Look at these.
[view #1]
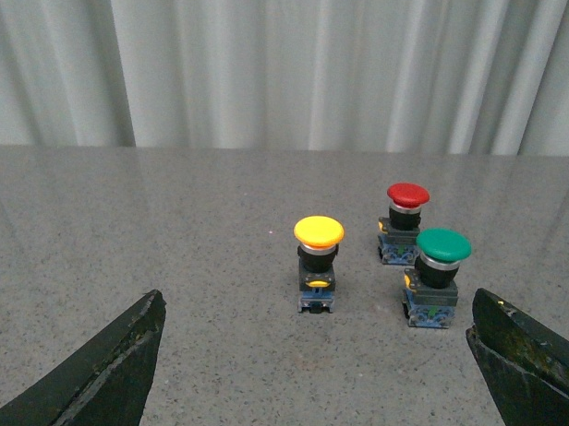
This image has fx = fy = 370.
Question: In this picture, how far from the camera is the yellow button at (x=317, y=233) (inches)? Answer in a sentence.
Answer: Along the camera's viewing axis, the yellow button at (x=317, y=233) is 11.3 in out.

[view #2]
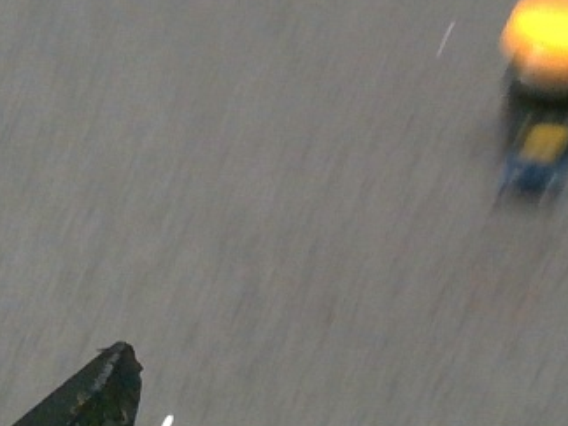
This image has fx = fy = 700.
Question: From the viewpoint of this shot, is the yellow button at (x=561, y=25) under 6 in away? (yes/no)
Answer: no

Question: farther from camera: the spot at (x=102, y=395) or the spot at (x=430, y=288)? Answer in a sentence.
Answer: Checking the spot at (x=102, y=395) against the spot at (x=430, y=288), the farther from the camera turns out to be the spot at (x=430, y=288).

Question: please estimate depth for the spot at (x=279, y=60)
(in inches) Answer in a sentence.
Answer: The distance from the camera to the spot at (x=279, y=60) is 14.6 in.

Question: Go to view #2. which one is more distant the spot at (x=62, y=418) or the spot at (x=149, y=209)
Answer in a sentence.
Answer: Seen from the camera, of the spot at (x=62, y=418) and the spot at (x=149, y=209) the further one is the spot at (x=149, y=209).

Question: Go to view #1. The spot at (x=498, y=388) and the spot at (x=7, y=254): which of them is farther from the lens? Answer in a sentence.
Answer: Of the spot at (x=498, y=388) and the spot at (x=7, y=254), the more distant from the viewpoint is the spot at (x=7, y=254).

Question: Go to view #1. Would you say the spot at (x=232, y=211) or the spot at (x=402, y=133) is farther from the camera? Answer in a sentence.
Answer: Of the spot at (x=232, y=211) and the spot at (x=402, y=133), the one farther from the camera is the spot at (x=402, y=133).

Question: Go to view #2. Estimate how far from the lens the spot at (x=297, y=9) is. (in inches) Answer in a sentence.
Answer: The z-distance from the camera to the spot at (x=297, y=9) is 16.1 in.

